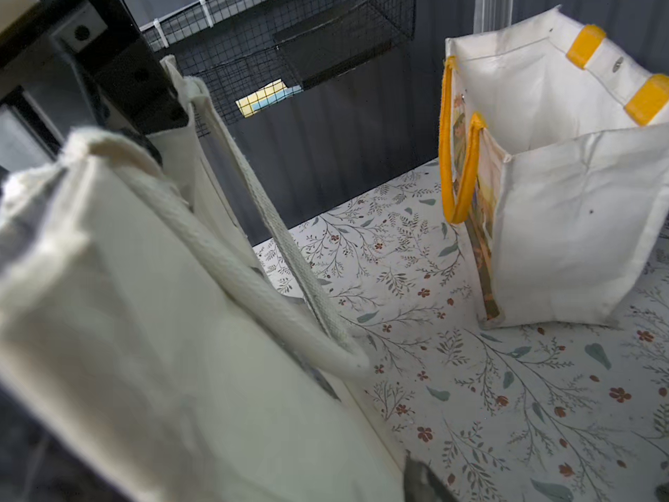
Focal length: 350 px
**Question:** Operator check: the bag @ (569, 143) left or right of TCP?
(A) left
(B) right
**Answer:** B

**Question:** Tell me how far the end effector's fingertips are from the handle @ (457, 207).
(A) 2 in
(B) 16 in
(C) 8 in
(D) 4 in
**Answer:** B

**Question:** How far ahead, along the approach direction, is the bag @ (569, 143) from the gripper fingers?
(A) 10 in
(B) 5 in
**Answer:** A

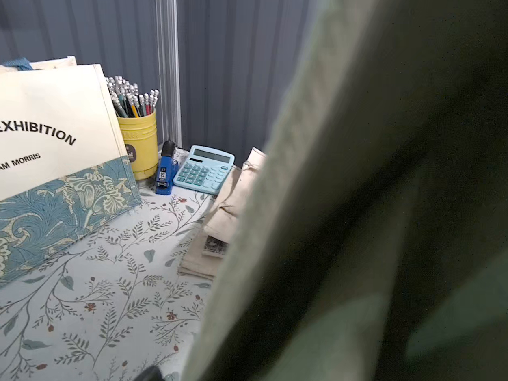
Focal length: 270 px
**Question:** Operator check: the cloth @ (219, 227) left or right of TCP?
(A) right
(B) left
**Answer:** B

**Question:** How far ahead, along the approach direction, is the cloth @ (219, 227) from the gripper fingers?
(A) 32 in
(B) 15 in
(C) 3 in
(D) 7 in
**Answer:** B

